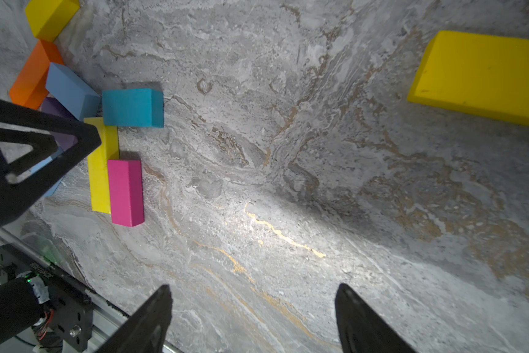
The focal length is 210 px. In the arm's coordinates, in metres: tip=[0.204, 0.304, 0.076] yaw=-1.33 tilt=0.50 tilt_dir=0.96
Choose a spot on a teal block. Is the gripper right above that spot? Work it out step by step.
Teal block: at (133, 107)
Where the gripper would land: (287, 241)
Offset right in the image ≈ -0.134 m
Offset up in the image ≈ 0.100 m
Image right, in the arm's axes = (cos(yaw), sin(yaw)) = (cos(-1.33), sin(-1.33)) = (0.238, -0.971)
Image up, in the arm's axes = (-sin(yaw), cos(yaw)) = (0.971, 0.238)
Move = offset right × image right + offset up × image up = -0.134 × (0.238, -0.971) + 0.100 × (0.971, 0.238) = (0.065, 0.154) m
New position = tip + move = (0.204, 0.304) + (0.065, 0.154) = (0.269, 0.458) m
Distance to move = √(0.065² + 0.154²) = 0.167 m
Lined up (within 0.02 m)? 0.167 ≥ 0.02, so no
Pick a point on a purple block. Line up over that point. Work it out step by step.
Purple block: at (51, 106)
Where the gripper would land: (287, 241)
Offset right in the image ≈ -0.250 m
Offset up in the image ≈ 0.109 m
Image right, in the arm's axes = (cos(yaw), sin(yaw)) = (cos(-1.33), sin(-1.33)) = (0.238, -0.971)
Image up, in the arm's axes = (-sin(yaw), cos(yaw)) = (0.971, 0.238)
Move = offset right × image right + offset up × image up = -0.250 × (0.238, -0.971) + 0.109 × (0.971, 0.238) = (0.046, 0.269) m
New position = tip + move = (0.204, 0.304) + (0.046, 0.269) = (0.250, 0.573) m
Distance to move = √(0.046² + 0.269²) = 0.273 m
Lined up before the move (within 0.02 m)? 0.273 ≥ 0.02, so no
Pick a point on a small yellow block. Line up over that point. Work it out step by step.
Small yellow block: at (49, 14)
Where the gripper would land: (287, 241)
Offset right in the image ≈ -0.241 m
Offset up in the image ≈ 0.192 m
Image right, in the arm's axes = (cos(yaw), sin(yaw)) = (cos(-1.33), sin(-1.33)) = (0.238, -0.971)
Image up, in the arm's axes = (-sin(yaw), cos(yaw)) = (0.971, 0.238)
Move = offset right × image right + offset up × image up = -0.241 × (0.238, -0.971) + 0.192 × (0.971, 0.238) = (0.129, 0.280) m
New position = tip + move = (0.204, 0.304) + (0.129, 0.280) = (0.333, 0.584) m
Distance to move = √(0.129² + 0.280²) = 0.308 m
Lined up before the move (within 0.02 m)? 0.308 ≥ 0.02, so no
